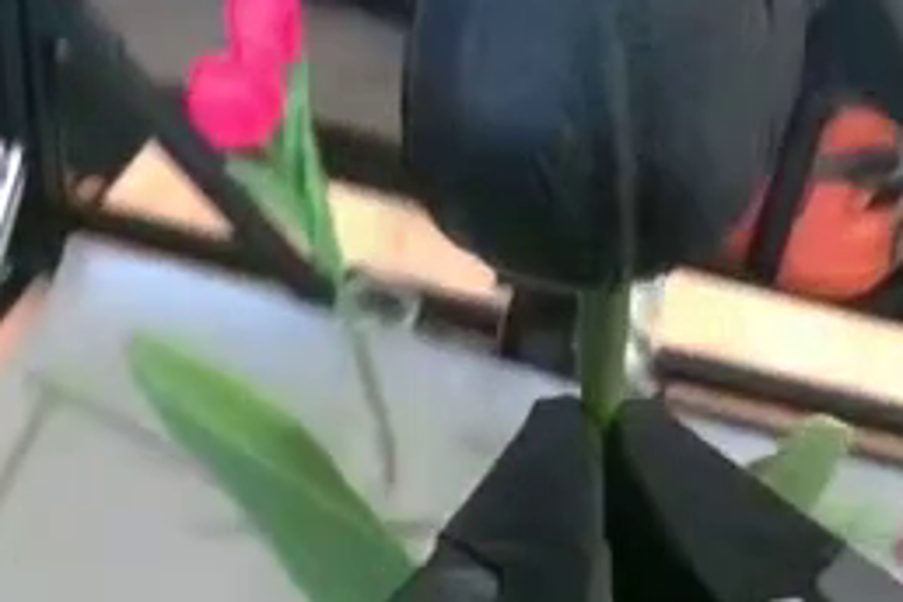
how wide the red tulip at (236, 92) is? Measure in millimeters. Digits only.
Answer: 42
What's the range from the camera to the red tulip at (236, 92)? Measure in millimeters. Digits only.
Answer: 485
